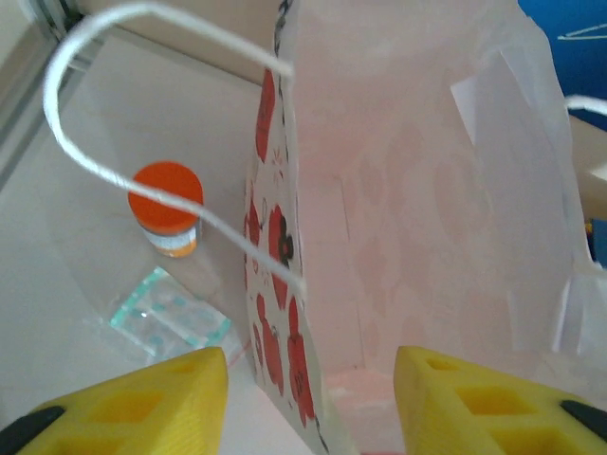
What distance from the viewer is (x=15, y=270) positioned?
326 millimetres

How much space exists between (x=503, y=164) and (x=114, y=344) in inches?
13.22

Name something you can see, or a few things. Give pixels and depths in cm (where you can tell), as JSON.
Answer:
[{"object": "clear sachet", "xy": [171, 318]}, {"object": "orange-capped little bottle", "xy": [166, 204], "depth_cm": 26.5}]

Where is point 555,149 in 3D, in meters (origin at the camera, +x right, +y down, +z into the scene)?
(0.114, -0.035, 0.168)

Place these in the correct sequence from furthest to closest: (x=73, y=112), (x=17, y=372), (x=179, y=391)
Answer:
(x=73, y=112) > (x=17, y=372) > (x=179, y=391)

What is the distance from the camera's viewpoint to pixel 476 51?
0.660 feet

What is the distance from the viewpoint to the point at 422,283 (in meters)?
0.284

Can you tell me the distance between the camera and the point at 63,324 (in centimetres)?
32.5

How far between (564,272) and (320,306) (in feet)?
0.831

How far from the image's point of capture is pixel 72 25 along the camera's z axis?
1.345 ft

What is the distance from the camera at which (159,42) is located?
42.5 centimetres

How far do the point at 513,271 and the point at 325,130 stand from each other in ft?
0.644

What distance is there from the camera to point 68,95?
0.379 metres

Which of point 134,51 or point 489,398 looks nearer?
point 489,398

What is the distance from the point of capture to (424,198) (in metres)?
0.273

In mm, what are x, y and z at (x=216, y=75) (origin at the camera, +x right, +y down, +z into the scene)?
(-101, -175, 428)

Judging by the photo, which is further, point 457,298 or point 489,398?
point 457,298

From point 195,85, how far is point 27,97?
0.166 metres
